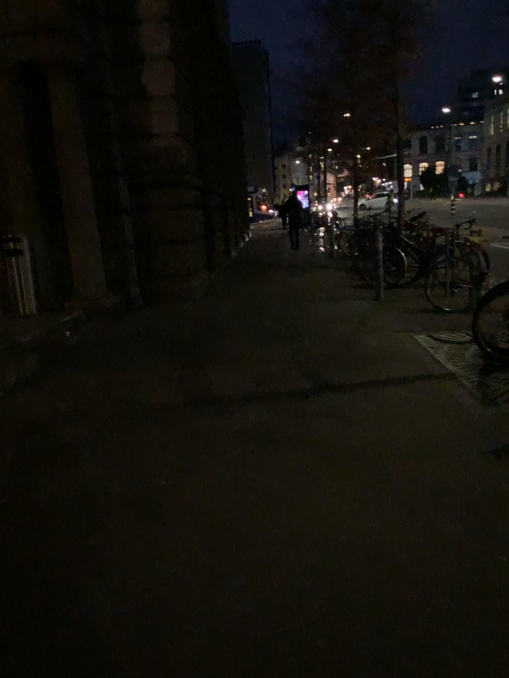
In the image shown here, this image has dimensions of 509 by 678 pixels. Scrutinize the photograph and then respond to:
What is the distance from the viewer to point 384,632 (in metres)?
1.90

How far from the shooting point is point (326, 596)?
2.09 m

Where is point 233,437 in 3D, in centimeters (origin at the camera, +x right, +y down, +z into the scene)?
(-13, 67, 357)

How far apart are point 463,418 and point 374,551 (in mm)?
1646

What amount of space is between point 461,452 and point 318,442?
0.82 meters

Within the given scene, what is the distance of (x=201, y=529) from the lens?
8.32ft

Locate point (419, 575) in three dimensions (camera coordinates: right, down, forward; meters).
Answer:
(0.64, 0.95, 2.19)

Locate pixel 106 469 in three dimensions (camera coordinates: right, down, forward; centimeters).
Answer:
(-84, 78, 319)

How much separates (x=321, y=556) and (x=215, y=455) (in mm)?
1123

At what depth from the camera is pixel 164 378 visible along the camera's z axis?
15.7ft

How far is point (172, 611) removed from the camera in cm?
204

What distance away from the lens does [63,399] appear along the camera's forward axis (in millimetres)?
4410

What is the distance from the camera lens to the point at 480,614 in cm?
197

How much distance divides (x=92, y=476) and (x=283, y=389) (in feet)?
5.74

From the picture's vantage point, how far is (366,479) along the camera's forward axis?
2936 millimetres

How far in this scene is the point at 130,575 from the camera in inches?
88.9

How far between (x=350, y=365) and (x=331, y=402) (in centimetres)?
89
